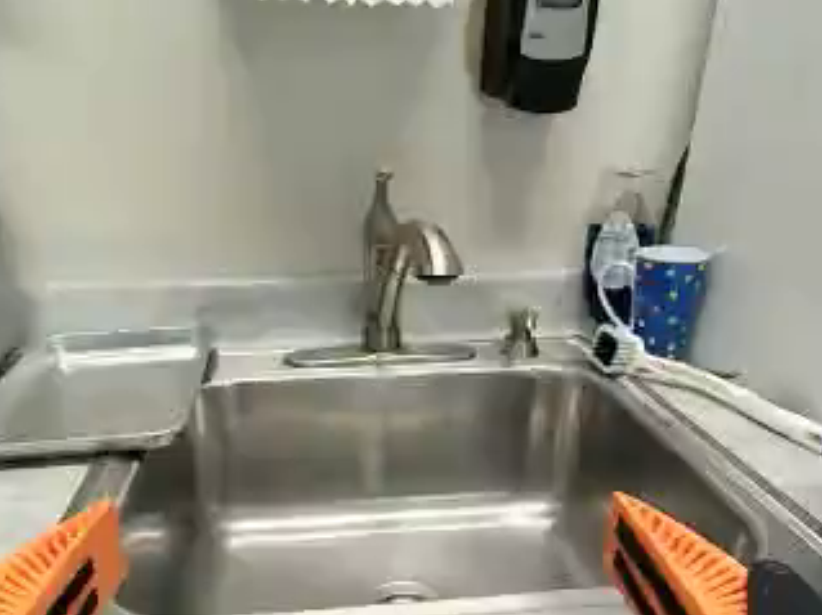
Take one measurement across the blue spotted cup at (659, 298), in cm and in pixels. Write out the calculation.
True span ≈ 7.7 cm
Endpoints: (635, 294), (698, 306)
Apparent span = √((698 − 635)² + (306 − 294)²) = 64 px
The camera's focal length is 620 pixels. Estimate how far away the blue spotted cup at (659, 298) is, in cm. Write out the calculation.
Depth = focal length × true span / apparent span = 620 × 7.7 / 64 = 74.6 cm
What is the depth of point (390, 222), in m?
0.766
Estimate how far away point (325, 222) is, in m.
0.869
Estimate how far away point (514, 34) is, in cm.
72.0
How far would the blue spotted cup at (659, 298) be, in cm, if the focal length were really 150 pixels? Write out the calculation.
Depth = focal length × true span / apparent span = 150 × 7.7 / 64 = 18.0 cm
